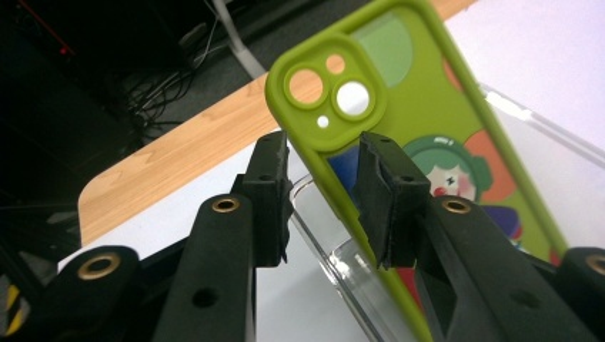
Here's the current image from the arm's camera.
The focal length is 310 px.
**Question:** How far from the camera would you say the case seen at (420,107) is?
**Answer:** 0.124 m

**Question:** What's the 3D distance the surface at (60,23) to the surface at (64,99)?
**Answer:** 0.499 m

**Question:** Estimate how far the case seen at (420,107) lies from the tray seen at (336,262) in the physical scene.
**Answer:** 0.099 m

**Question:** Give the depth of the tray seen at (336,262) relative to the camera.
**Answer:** 0.177 m

